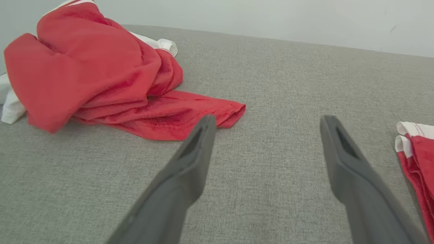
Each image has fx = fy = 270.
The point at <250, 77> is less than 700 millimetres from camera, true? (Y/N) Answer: Y.
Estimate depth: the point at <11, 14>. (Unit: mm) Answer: 687
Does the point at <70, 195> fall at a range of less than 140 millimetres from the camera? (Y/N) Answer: N.
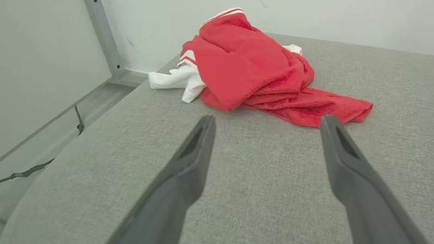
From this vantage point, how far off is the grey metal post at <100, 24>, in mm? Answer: 837
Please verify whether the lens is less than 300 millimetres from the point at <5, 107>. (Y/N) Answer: N.
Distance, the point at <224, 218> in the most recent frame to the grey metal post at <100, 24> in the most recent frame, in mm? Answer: 794
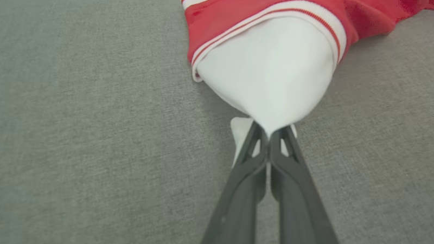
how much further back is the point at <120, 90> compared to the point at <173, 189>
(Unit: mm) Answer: 38
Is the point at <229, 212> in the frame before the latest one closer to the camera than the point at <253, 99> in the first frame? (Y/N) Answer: Y.
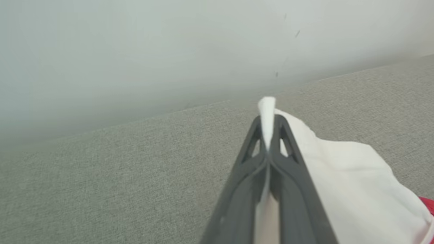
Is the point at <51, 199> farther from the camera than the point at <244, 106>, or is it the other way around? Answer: point at <244, 106>
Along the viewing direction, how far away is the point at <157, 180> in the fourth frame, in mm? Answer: 248
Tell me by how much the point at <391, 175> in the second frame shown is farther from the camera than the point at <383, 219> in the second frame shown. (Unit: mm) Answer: 163
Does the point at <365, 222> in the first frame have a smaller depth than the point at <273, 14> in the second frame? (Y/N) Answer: Y.
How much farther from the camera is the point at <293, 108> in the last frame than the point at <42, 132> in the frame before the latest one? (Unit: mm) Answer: 139
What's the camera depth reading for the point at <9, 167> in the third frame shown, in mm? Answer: 159
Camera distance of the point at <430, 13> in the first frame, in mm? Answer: 500
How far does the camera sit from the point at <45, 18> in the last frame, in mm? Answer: 319
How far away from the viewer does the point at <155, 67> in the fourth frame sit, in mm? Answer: 408
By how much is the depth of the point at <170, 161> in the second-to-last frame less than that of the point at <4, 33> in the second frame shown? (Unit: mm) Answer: 493
